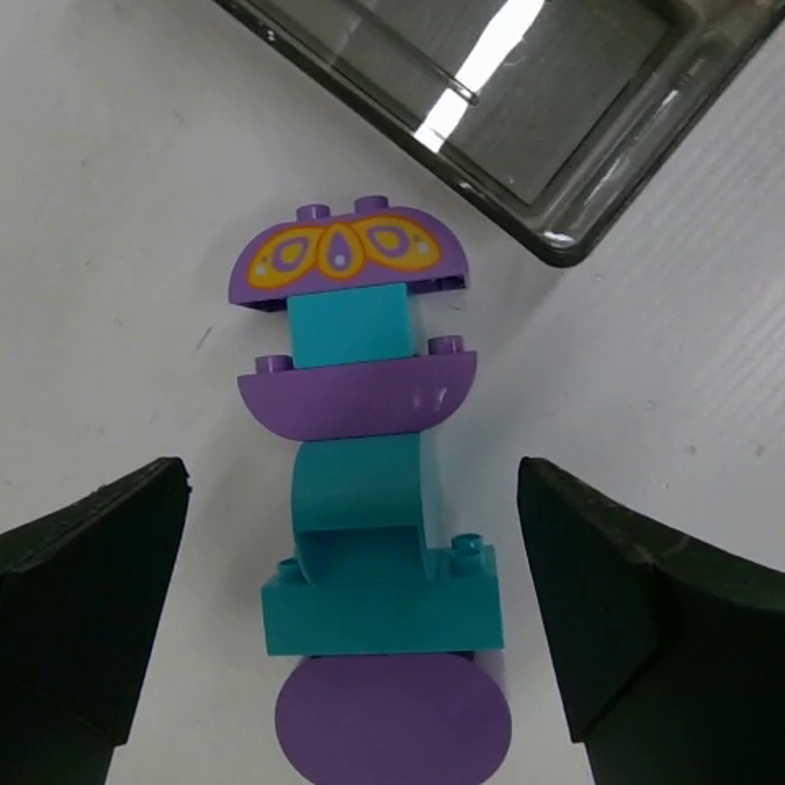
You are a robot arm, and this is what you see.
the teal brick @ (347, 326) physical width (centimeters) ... 2
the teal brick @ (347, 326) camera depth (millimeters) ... 164
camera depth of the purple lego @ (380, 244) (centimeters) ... 16
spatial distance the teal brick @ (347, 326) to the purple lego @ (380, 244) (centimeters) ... 2
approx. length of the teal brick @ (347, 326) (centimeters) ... 3
